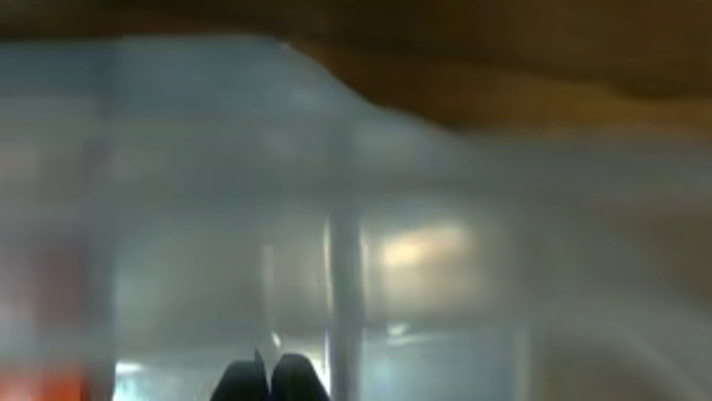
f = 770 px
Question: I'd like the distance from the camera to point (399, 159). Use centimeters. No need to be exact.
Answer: 14 cm

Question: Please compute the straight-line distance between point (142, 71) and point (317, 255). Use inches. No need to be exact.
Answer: 2 in

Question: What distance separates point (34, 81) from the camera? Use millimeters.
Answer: 121 mm

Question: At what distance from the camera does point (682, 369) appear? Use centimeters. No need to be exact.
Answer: 17 cm

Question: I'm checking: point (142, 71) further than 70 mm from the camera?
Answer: yep

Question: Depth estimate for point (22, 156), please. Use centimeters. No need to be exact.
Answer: 12 cm

